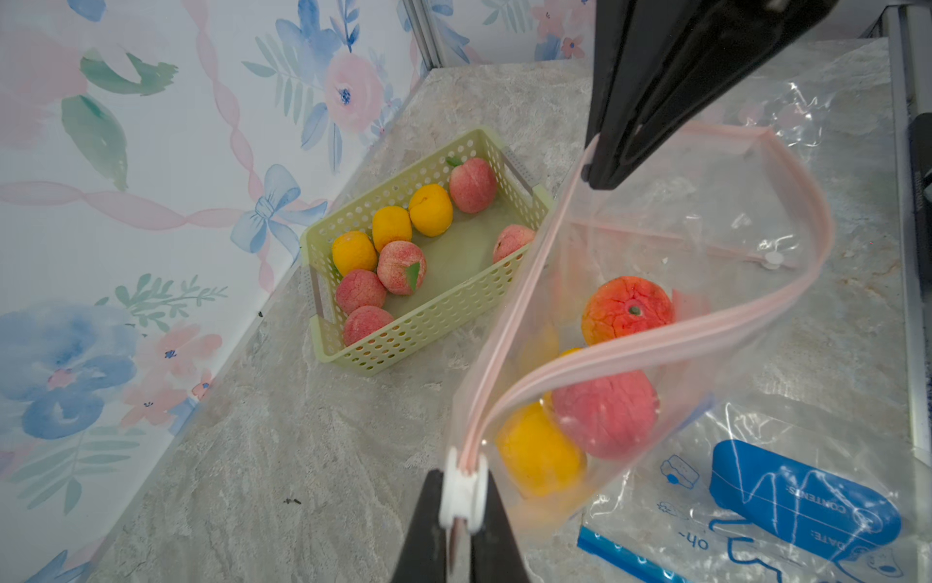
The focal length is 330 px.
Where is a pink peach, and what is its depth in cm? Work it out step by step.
Position in the image: (370, 318)
Endpoints: (343, 333), (384, 310)
Size in the image = sqrt((384 - 343)^2 + (333 - 310)^2) = 47 px
True size: about 5.4 cm
Depth = focal length * true size / size in the image = 330 * 5.4 / 47 = 37.9 cm
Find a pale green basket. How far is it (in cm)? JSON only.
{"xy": [457, 249], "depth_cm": 46.1}
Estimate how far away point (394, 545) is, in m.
0.315
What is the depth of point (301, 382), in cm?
43.9
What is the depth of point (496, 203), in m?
0.479
